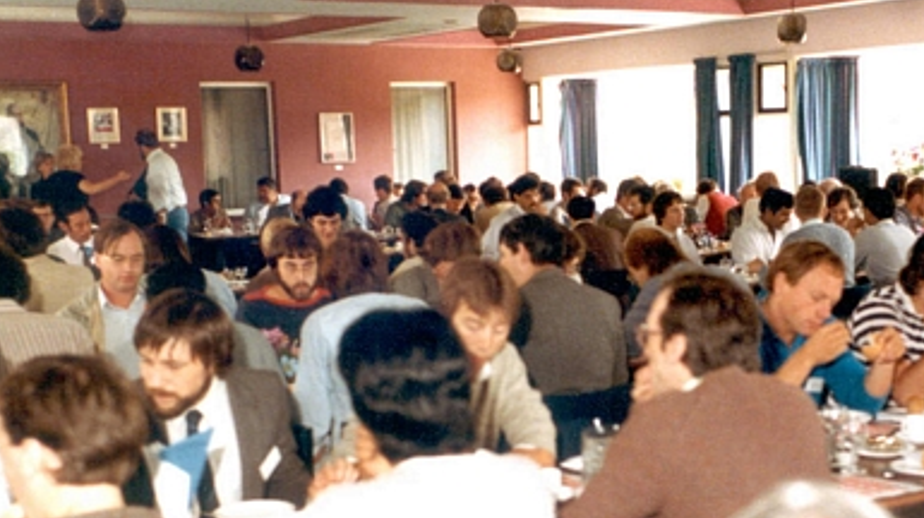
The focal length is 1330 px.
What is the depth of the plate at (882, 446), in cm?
355.7
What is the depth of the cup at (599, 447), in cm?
322.3
